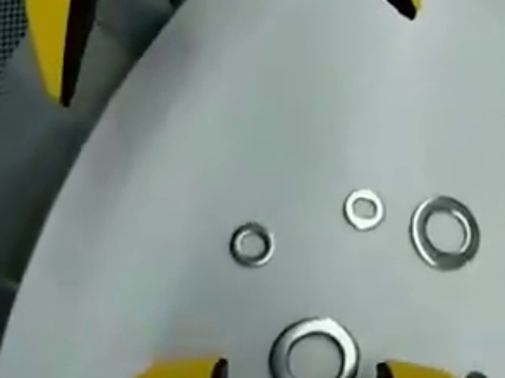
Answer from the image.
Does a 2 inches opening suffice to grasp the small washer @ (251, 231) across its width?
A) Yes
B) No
A)
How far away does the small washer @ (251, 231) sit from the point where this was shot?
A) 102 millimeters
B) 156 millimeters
B)
